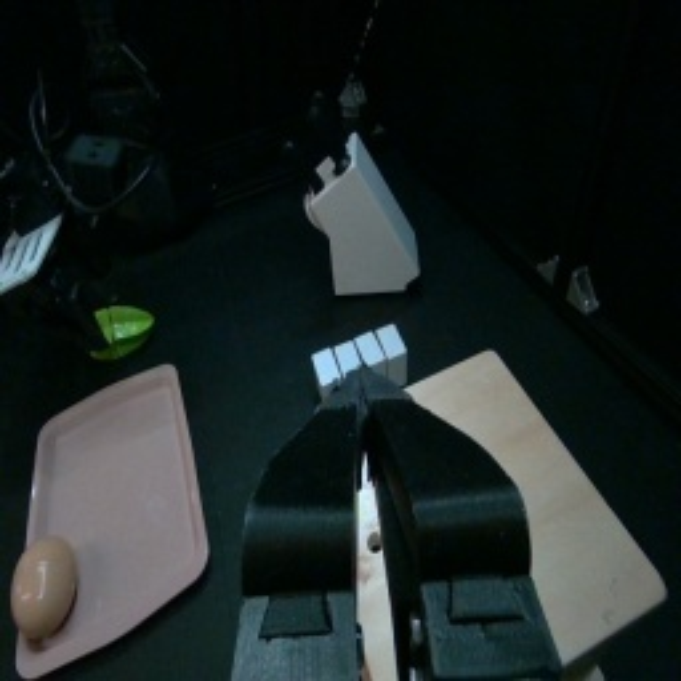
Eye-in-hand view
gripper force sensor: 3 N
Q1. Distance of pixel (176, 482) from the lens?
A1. 17.4 in

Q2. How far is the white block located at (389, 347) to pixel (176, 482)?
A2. 10.0 in

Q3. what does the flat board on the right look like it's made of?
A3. light-coloured wood

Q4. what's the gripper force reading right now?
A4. 3 newtons

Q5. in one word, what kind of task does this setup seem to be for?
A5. cooking

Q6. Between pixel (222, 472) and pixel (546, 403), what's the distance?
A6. 14.6 in

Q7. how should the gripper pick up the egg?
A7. close on it slowly and gently so the shell doesn't crack.

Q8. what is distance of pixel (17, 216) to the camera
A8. 15.3 in

